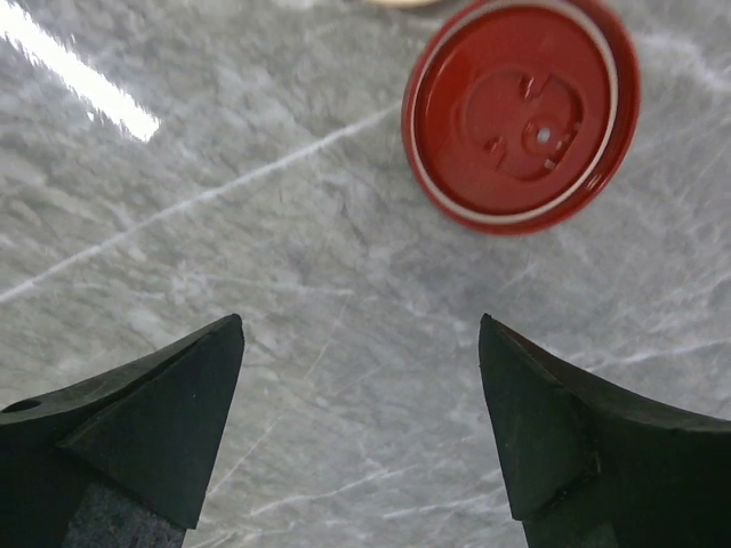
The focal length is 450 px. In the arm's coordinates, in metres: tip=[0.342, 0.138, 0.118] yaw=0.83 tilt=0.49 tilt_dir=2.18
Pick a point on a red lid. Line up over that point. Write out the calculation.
Red lid: at (519, 122)
Spot straight below the gripper: (343, 229)
Error right in the image ≈ 0.091 m
Error up in the image ≈ 0.056 m
Image right, in the arm's axes = (cos(yaw), sin(yaw)) = (cos(0.83), sin(0.83)) = (0.675, 0.738)
Image up, in the arm's axes = (-sin(yaw), cos(yaw)) = (-0.738, 0.675)
Move = error right * image right + error up * image up = 0.091 * (0.675, 0.738) + 0.056 * (-0.738, 0.675) = (0.020, 0.105) m
Goal = tip + move = (0.342, 0.138) + (0.020, 0.105) = (0.362, 0.243) m
Length of the move = sqrt(0.020^2 + 0.105^2) = 0.107 m
Lined up before moving (within 0.02 m)? 0.107 >= 0.02, so no
